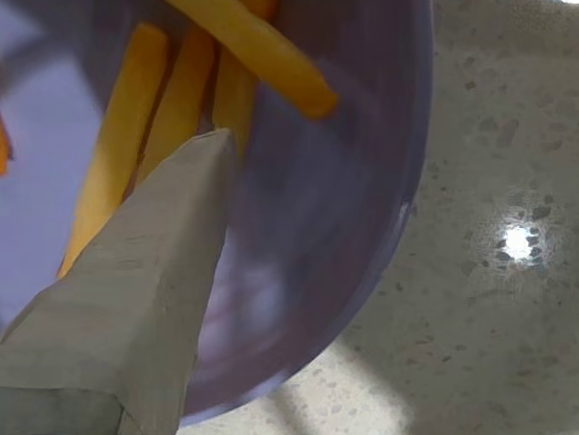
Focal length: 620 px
### Tell me the distance between the camera and the surface at (49, 93).
It's 6.1in away.

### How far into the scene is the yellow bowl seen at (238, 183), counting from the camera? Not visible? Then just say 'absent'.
absent

